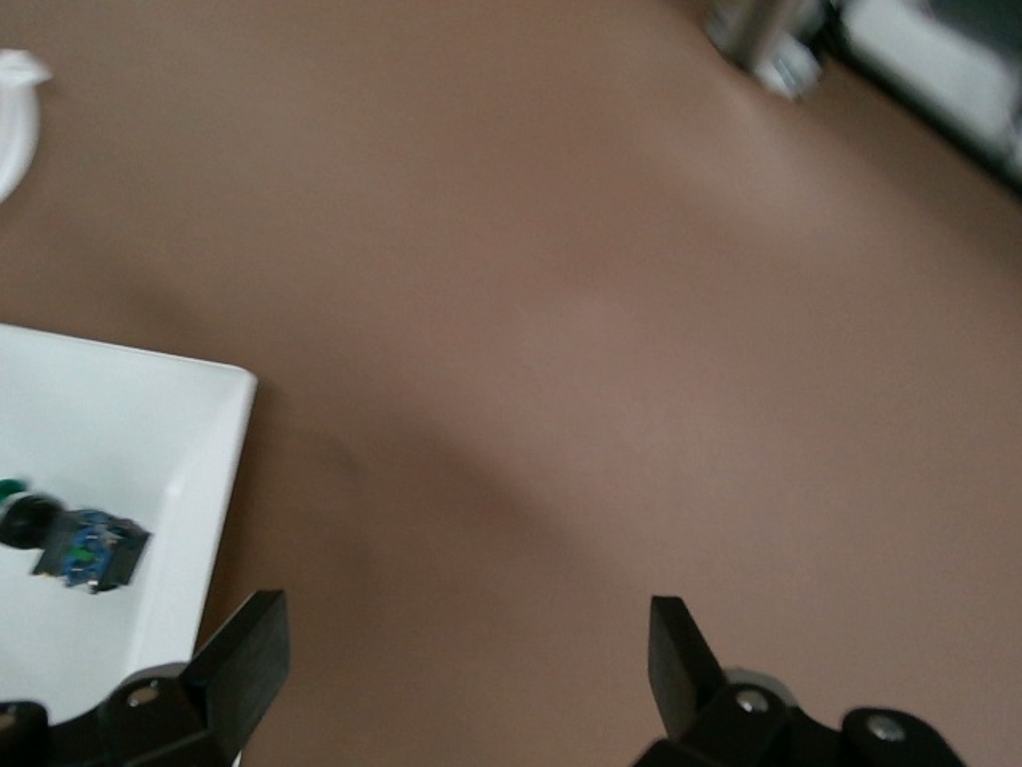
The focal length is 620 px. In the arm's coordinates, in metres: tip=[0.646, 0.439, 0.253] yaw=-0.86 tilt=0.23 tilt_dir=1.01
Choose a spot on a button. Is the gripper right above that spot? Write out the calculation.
Button: at (71, 544)
Going straight down, the gripper lands at: (523, 514)
Offset right in the picture ≈ -0.239 m
Offset up in the picture ≈ -0.004 m
Picture right, in the arm's axes = (cos(yaw), sin(yaw)) = (cos(-0.86), sin(-0.86)) = (0.652, -0.758)
Picture up, in the arm's axes = (-sin(yaw), cos(yaw)) = (0.758, 0.652)
Move = offset right × picture right + offset up × picture up = -0.239 × (0.652, -0.758) + (-0.004) × (0.758, 0.652) = (-0.159, 0.179) m
Goal = tip + move = (0.646, 0.439) + (-0.159, 0.179) = (0.487, 0.618) m
Distance to move = √((-0.159)² + 0.179²) = 0.239 m
Lined up (within 0.02 m)? 0.239 ≥ 0.02, so no
